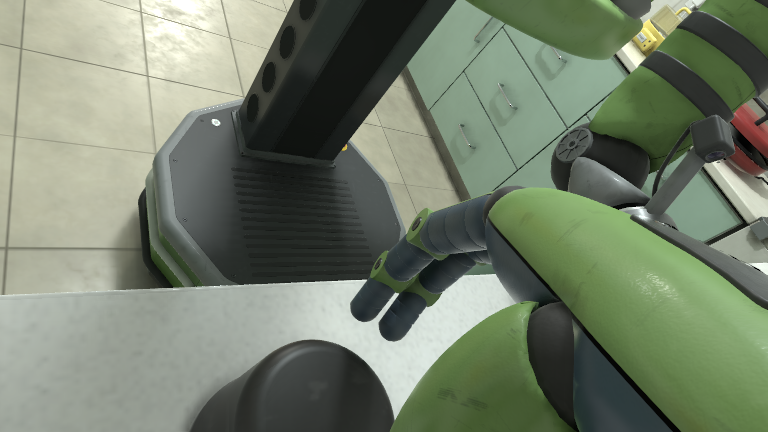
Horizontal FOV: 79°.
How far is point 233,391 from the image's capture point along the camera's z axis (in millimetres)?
183

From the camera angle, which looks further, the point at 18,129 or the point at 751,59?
the point at 18,129

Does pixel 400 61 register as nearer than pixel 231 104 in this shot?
Yes

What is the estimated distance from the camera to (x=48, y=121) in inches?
44.92

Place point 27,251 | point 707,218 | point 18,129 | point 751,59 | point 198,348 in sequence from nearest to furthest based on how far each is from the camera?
1. point 198,348
2. point 751,59
3. point 27,251
4. point 18,129
5. point 707,218

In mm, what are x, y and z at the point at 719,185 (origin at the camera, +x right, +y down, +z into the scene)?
(872, -79, 1206)

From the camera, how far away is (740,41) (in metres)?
0.320

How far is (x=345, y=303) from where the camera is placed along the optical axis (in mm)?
296

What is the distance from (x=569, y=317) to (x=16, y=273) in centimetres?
114.6

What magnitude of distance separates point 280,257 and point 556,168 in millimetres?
699

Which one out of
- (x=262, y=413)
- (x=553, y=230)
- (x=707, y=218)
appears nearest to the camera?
(x=553, y=230)

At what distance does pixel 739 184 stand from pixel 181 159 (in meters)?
1.411

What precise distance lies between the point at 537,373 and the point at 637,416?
0.019m

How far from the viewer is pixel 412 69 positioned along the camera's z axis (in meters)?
2.203

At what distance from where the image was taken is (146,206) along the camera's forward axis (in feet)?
3.449

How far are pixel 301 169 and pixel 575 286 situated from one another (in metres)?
1.117

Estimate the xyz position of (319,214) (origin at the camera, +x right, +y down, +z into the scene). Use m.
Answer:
(-0.154, -0.004, 1.108)

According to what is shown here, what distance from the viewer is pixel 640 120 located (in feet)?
1.157

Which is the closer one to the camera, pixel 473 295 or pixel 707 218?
pixel 473 295

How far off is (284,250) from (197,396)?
787 mm

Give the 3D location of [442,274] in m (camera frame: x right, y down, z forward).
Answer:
(0.026, 0.026, 0.203)

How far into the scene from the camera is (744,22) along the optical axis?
31.8 cm

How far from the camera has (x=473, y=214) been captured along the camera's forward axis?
0.455ft
